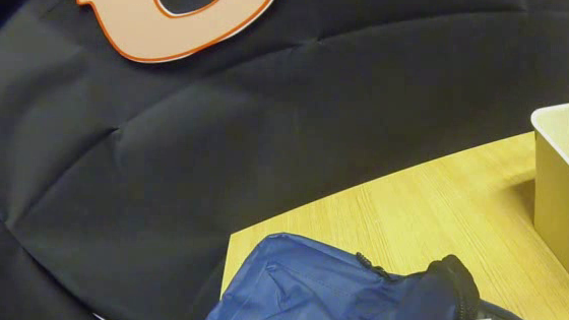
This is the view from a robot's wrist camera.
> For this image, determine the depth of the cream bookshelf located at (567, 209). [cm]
~24.4 cm.
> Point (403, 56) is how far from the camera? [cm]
~46.4 cm.
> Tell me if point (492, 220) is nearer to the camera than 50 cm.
Yes.
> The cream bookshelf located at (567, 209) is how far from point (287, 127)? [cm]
~42.7 cm.
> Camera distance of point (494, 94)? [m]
~0.494 m.
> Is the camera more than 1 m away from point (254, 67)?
No.
